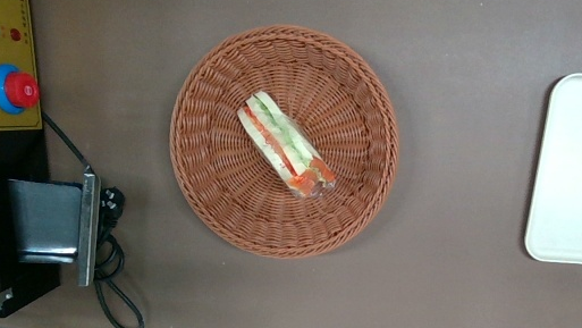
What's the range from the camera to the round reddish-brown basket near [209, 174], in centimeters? 60.1 cm
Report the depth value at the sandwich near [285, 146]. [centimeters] 51.3 cm
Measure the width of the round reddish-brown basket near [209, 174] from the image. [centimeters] 28.9 cm
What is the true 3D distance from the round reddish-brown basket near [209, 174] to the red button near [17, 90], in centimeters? 23.8 cm
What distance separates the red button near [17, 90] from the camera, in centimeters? 52.4 cm
